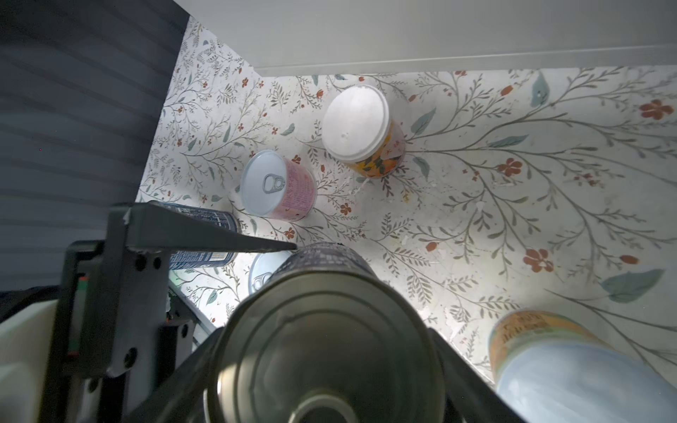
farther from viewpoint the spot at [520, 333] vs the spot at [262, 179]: The spot at [262, 179]
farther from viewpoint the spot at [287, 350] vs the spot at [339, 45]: The spot at [339, 45]
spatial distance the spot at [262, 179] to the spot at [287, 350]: 230 mm
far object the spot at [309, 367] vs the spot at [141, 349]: The spot at [141, 349]
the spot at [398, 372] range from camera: 72 mm
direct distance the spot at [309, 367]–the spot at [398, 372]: 27 mm
